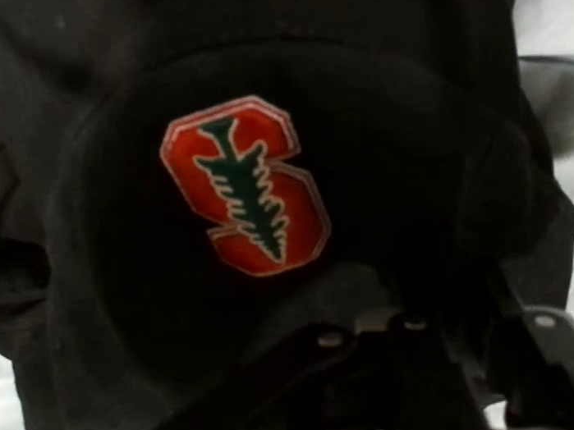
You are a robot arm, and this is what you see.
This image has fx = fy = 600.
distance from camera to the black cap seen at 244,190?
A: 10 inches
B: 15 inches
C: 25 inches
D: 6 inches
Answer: D
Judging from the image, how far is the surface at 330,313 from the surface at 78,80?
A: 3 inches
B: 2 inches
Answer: A
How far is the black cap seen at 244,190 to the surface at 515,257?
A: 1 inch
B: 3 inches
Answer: B
